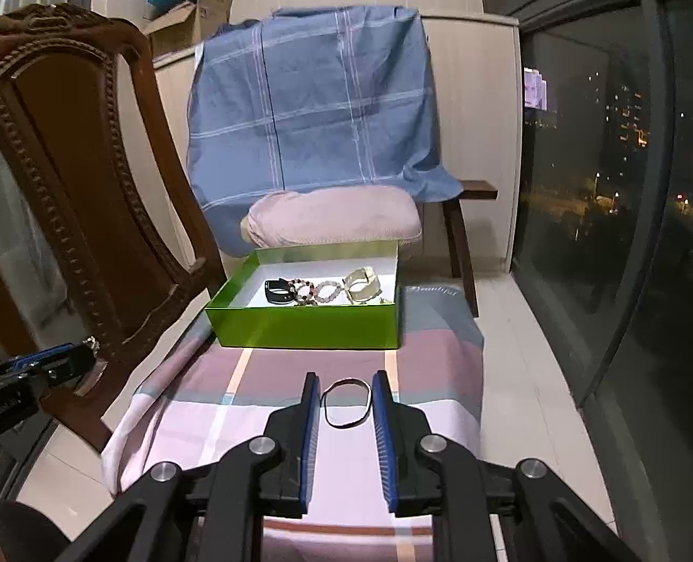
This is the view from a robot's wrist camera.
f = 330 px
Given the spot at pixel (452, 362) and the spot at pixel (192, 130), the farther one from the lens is the spot at pixel (192, 130).
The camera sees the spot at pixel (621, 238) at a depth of 58.7 centimeters.
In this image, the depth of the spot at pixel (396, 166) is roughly 113.7 centimeters.
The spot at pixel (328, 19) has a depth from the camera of 92.4 centimeters.
